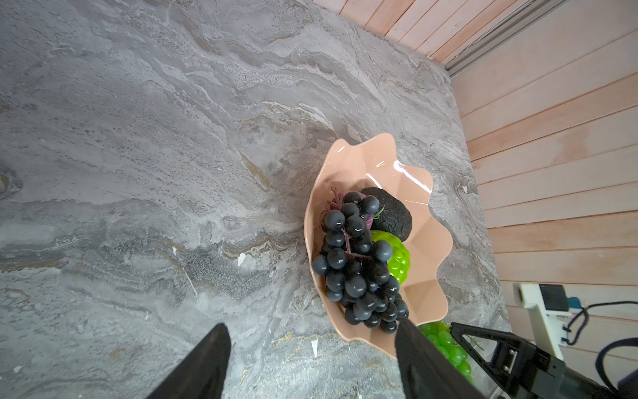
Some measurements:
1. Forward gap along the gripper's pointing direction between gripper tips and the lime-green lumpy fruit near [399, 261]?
0.138 metres.
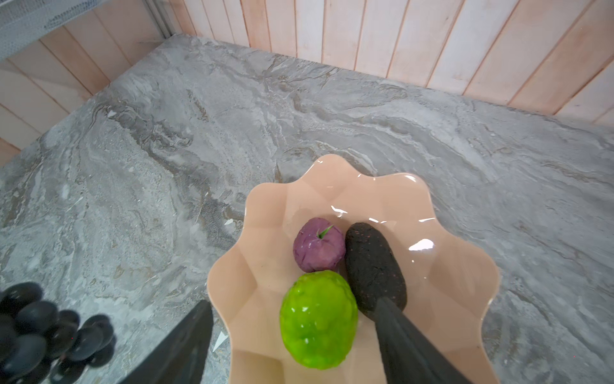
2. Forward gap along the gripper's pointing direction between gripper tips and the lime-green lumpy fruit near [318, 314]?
0.045 metres.
